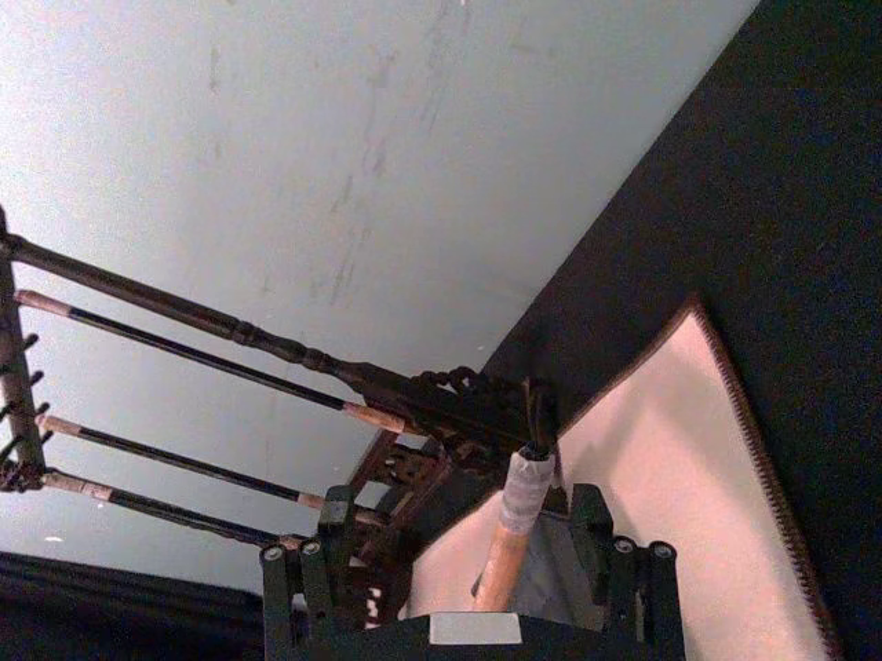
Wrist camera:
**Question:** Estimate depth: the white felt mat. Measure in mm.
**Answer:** 250 millimetres

